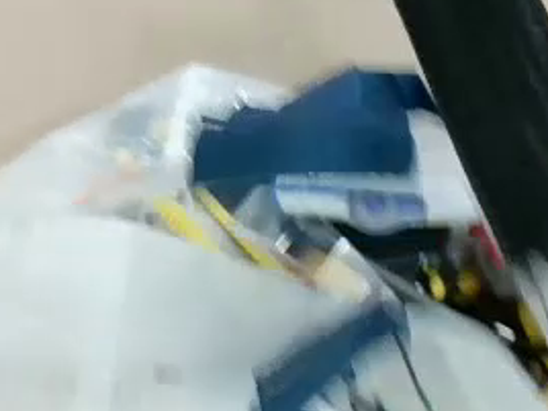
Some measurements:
the surface at [156, 72] depth estimate ... 39.1 centimeters.
the surface at [97, 68] to the surface at [72, 15] dist ... 3.4 centimeters.
the surface at [97, 68] range from camera ... 38.9 centimeters.
